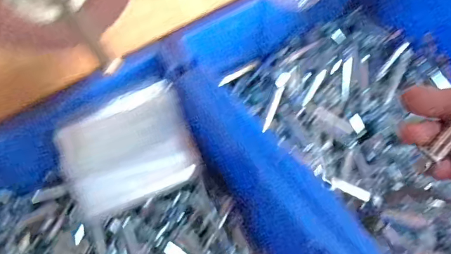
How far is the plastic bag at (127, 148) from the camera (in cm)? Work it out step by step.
Endpoints: (64, 177), (186, 125)
Actual size ≈ 12.8 cm
Apparent size = √((186 − 64)² + (177 − 125)²) = 133 px
Focal length ≈ 430 px
Distance = focal length × actual size / apparent size = 430 × 12.8 / 133 = 41.4 cm
